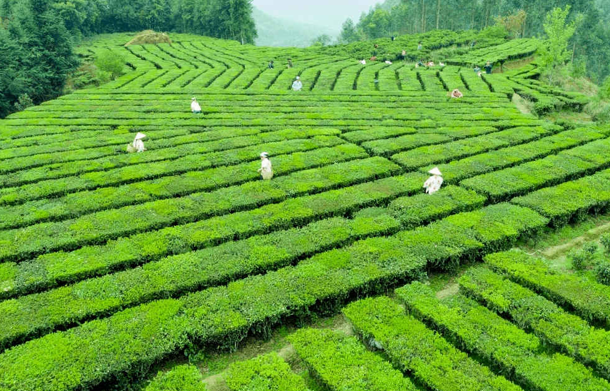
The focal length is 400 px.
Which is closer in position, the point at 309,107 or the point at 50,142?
the point at 50,142

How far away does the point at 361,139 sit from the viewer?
20.7 meters

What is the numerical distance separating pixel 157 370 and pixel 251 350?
1999 mm

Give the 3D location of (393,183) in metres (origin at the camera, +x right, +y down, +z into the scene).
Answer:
(3.44, -0.49, 15.47)

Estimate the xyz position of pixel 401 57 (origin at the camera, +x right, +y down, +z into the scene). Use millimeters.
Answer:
(12982, -18598, 52830)

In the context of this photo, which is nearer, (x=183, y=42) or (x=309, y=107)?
(x=309, y=107)

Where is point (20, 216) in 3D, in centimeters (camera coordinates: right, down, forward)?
(-967, 70, 1358)

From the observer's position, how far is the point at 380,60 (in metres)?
51.7

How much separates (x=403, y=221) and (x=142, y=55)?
5084 centimetres

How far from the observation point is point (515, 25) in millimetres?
66928

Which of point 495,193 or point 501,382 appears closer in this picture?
point 501,382

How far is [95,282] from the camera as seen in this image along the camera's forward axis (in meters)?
10.1

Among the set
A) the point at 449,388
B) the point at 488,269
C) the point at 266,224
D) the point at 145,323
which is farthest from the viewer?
the point at 266,224

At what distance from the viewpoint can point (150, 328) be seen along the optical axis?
8.58 m

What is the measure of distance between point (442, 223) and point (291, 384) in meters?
7.27

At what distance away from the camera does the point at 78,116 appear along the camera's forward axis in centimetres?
2612

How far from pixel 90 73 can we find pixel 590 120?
47.2 metres

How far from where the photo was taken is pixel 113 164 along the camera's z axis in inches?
706

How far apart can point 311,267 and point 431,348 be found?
3.61m

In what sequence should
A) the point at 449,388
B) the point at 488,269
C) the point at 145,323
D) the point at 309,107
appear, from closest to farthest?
the point at 449,388 → the point at 145,323 → the point at 488,269 → the point at 309,107

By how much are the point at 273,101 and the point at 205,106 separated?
4930 mm

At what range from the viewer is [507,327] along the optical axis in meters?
8.53

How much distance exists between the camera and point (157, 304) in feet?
30.6
